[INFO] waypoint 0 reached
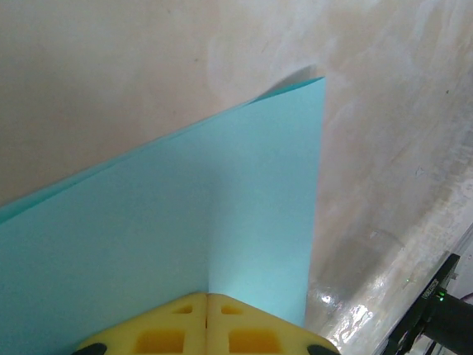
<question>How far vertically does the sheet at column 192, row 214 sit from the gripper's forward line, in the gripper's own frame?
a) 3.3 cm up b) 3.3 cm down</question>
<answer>a</answer>
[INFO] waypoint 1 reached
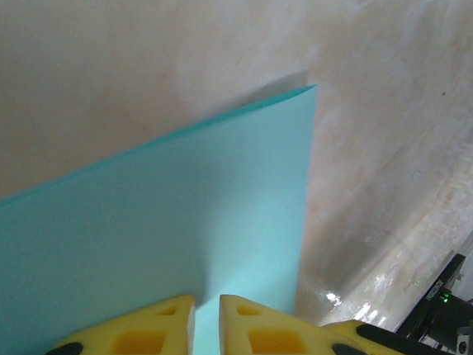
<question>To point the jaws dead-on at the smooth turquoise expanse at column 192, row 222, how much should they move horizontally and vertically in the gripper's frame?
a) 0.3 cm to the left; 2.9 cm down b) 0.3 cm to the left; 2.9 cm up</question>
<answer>b</answer>
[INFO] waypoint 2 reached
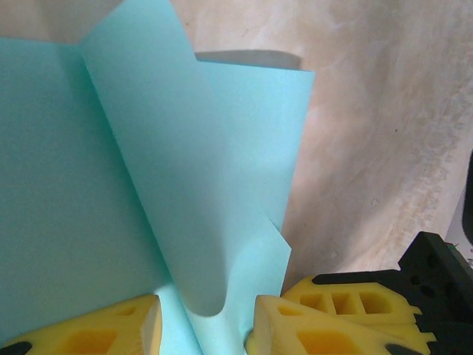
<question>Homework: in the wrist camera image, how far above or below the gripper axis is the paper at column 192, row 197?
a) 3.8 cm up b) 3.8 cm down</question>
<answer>a</answer>
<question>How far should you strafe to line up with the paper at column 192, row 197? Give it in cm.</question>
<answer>0.3 cm to the left</answer>
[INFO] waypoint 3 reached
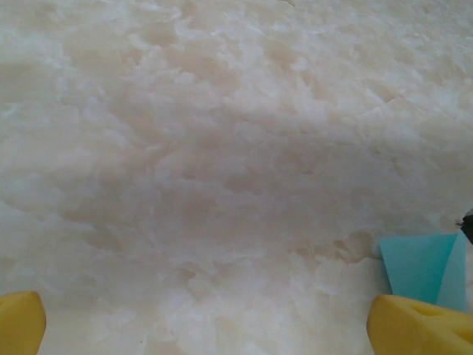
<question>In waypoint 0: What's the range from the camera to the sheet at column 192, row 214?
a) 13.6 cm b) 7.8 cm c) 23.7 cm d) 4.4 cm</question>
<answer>b</answer>
